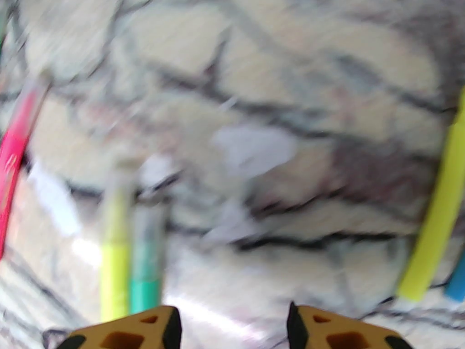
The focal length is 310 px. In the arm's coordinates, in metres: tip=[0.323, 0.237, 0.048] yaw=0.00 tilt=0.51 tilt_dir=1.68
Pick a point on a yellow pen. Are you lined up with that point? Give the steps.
Yellow pen: pixel (457, 155)
Where the gripper would land: (248, 250)
Error right in the picture ≈ 0.107 m
Error up in the picture ≈ 0.043 m
Picture right, in the arm's axes = (cos(yaw), sin(yaw)) = (cos(0.00), sin(0.00)) = (1.000, 0.000)
Picture up, in the arm's axes = (-sin(yaw), cos(yaw)) = (0.000, 1.000)
Move = error right × picture right + error up × picture up = 0.107 × (1.000, 0.000) + 0.043 × (0.000, 1.000) = (0.107, 0.043) m
Goal = tip + move = (0.323, 0.237) + (0.107, 0.043) = (0.430, 0.280) m
Distance to move = √(0.107² + 0.043²) = 0.115 m
Lined up (within 0.02 m)? 0.115 ≥ 0.02, so no
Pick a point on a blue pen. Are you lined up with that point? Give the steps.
Blue pen: pixel (463, 270)
Where the gripper would land: (248, 250)
Error right in the picture ≈ 0.120 m
Error up in the picture ≈ -0.021 m
Picture right, in the arm's axes = (cos(yaw), sin(yaw)) = (cos(0.00), sin(0.00)) = (1.000, 0.000)
Picture up, in the arm's axes = (-sin(yaw), cos(yaw)) = (0.000, 1.000)
Move = error right × picture right + error up × picture up = 0.120 × (1.000, 0.000) + (-0.021) × (0.000, 1.000) = (0.120, -0.021) m
Goal = tip + move = (0.323, 0.237) + (0.120, -0.021) = (0.443, 0.216) m
Distance to move = √(0.120² + (-0.021)²) = 0.122 m
Lined up (within 0.02 m)? 0.122 ≥ 0.02, so no
